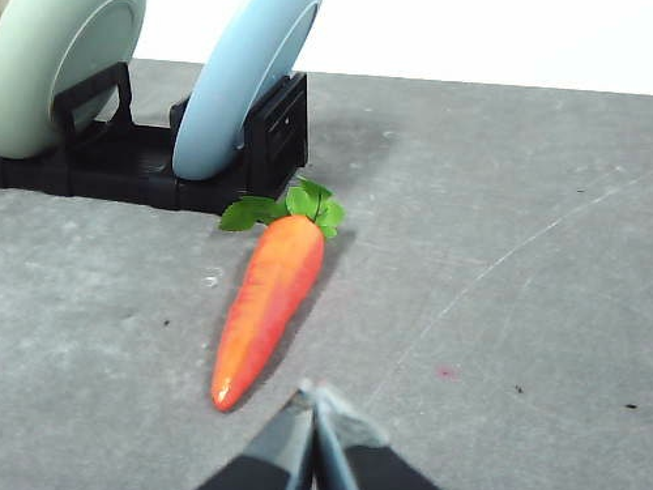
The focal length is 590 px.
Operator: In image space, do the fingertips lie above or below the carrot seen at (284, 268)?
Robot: Below.
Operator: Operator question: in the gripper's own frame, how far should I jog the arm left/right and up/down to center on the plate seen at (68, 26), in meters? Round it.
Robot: Left 0.16 meters, up 0.09 meters.
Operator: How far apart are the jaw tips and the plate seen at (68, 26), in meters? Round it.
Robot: 0.36 meters.
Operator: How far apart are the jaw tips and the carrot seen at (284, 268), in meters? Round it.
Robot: 0.20 meters.
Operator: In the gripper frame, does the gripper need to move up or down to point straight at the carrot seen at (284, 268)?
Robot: Down.
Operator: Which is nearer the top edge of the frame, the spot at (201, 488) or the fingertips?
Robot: The fingertips.
